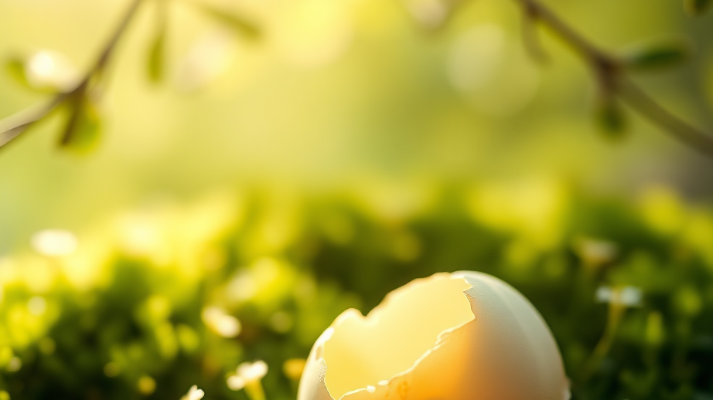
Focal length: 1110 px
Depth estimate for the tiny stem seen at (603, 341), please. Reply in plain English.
It's 10.3 inches away.
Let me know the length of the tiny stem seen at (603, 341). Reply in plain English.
Somewhere around 0.8 inches.
